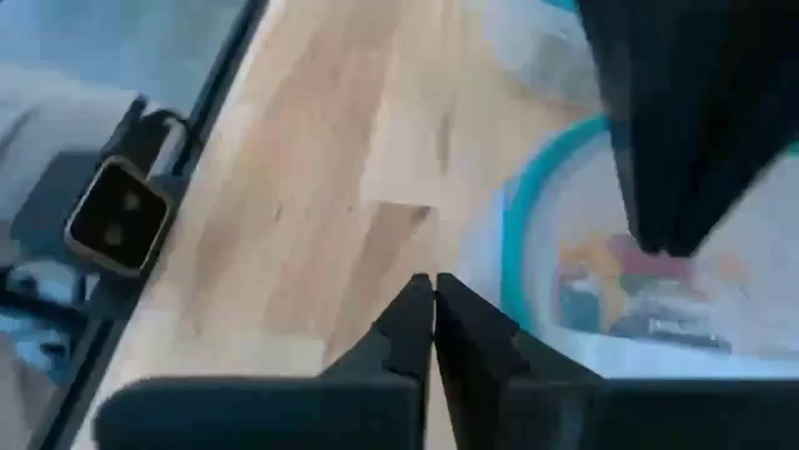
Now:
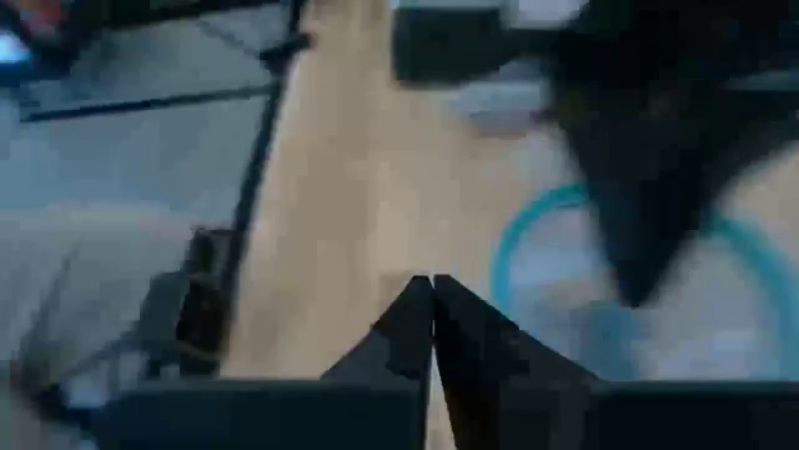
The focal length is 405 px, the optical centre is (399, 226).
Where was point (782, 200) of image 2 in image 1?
out of view
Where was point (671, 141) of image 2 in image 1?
moved
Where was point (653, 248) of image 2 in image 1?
moved
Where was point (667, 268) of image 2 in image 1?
moved
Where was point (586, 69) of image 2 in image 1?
moved
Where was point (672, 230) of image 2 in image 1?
moved
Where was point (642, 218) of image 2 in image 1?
moved
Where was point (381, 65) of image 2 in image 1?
out of view
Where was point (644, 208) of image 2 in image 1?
moved
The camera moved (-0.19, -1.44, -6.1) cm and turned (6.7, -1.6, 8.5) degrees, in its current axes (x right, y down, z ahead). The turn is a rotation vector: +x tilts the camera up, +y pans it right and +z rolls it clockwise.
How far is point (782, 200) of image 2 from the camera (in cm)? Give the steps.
In image 1: out of view, so can't triangulate
Depth ≈ 24.6 cm
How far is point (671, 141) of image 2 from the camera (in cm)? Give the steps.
In image 1: it moved, so can't triangulate
Depth ≈ 11.8 cm
